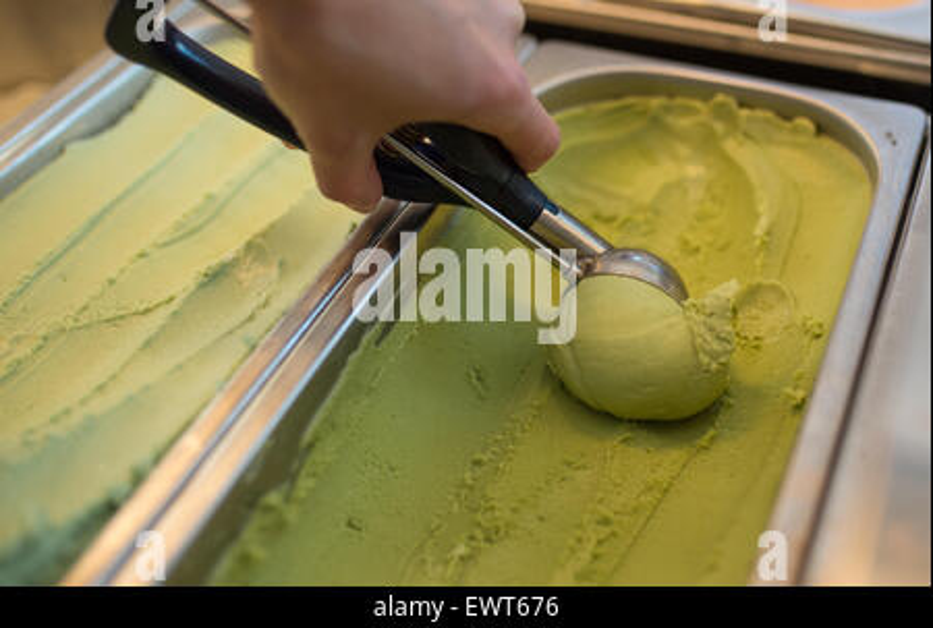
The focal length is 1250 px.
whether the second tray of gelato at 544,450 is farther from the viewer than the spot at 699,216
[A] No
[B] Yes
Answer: [A] No
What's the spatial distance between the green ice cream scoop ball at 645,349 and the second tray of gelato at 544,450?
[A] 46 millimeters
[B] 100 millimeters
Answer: [A] 46 millimeters
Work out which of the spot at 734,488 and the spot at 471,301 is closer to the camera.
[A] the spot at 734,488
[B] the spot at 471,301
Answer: [A] the spot at 734,488
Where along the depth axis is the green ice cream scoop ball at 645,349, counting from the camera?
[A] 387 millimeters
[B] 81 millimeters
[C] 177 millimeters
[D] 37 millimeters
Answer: [A] 387 millimeters
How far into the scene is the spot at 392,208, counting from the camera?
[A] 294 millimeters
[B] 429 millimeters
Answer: [B] 429 millimeters
